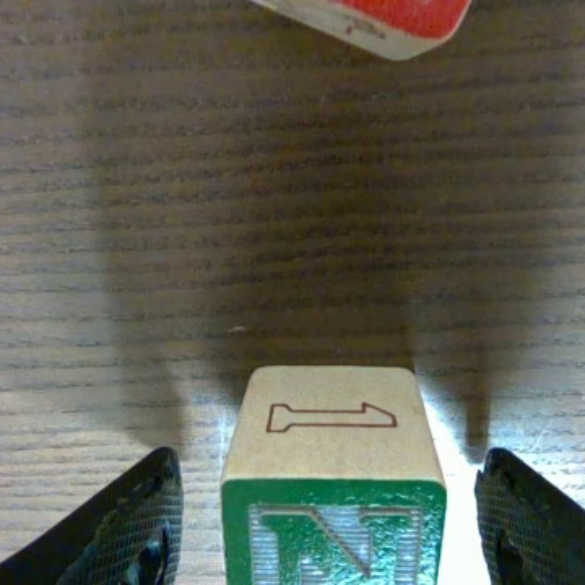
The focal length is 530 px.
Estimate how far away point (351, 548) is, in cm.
7.0
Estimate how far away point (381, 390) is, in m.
0.087
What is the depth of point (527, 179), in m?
0.083
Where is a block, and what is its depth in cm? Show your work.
Position in the image: (333, 496)
Edge pixels: (223, 476), (441, 476)
Apparent span = 441 - 223 = 218 px
Physical span ≈ 2.8 cm
Depth = focal length × physical span / apparent span = 530 × 2.8 / 218 = 6.8 cm
